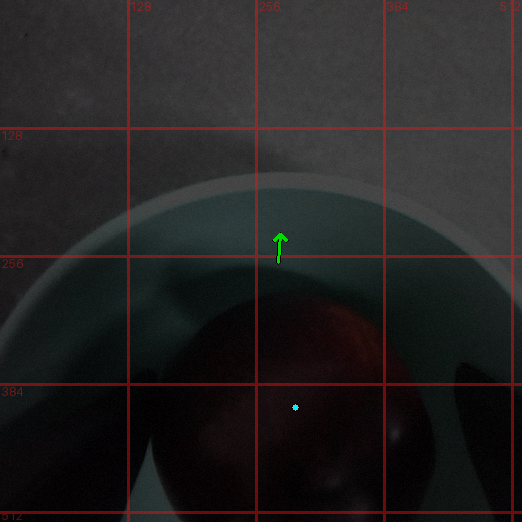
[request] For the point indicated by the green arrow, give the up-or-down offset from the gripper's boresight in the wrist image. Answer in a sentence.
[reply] In the tool frame, the up-or-down offset from the tool line to the point indicated by the green arrow is 34 mm up.
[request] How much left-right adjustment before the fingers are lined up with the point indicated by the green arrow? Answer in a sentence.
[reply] Seen from the wrist camera, the point indicated by the green arrow is offset from the fingertips by 8 mm left.
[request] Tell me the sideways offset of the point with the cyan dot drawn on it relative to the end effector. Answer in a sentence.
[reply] The lateral shift required before the jaws line up with the point with the cyan dot drawn on it is 3 mm left.
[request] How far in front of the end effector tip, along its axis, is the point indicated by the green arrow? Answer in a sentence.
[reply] Depth-wise, along the approach, the point indicated by the green arrow lies in front of the fingers by 13 mm.
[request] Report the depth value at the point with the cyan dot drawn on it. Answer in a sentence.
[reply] In this image, the depth of the point with the cyan dot drawn on it is roughly 95 mm.
